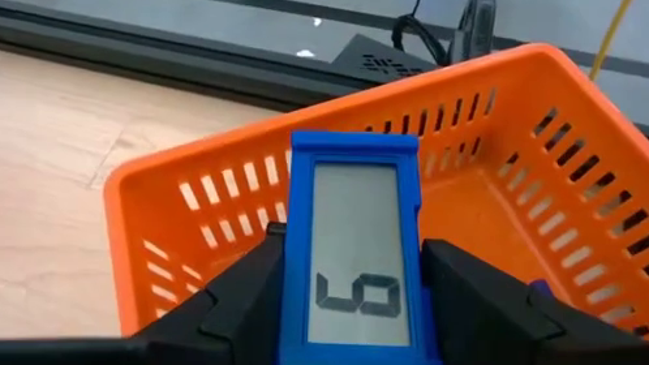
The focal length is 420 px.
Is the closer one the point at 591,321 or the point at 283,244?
the point at 591,321

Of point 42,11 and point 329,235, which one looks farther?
point 42,11

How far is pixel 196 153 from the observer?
12.4 centimetres

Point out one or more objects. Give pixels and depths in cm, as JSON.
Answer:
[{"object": "orange slotted plastic basket", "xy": [542, 192], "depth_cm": 16.1}]

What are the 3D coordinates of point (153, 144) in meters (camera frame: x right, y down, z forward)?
(-0.082, -0.018, 0.198)

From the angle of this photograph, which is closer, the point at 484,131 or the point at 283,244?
the point at 283,244

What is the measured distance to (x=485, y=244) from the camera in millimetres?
168

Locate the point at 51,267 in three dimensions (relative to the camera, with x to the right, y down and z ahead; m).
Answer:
(-0.111, 0.035, 0.166)

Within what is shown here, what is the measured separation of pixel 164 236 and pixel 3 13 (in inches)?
7.55

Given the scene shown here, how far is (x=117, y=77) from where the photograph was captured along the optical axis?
0.724ft

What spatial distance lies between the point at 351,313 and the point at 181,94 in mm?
164

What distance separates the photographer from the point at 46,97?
21.5 centimetres

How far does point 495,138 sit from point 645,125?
6.9 centimetres

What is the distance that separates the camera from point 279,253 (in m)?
0.093

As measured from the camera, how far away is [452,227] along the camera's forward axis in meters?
0.171

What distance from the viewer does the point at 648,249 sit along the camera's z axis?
0.425 ft

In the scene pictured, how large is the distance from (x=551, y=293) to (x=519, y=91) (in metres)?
0.075

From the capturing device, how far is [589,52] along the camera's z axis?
146.2 centimetres
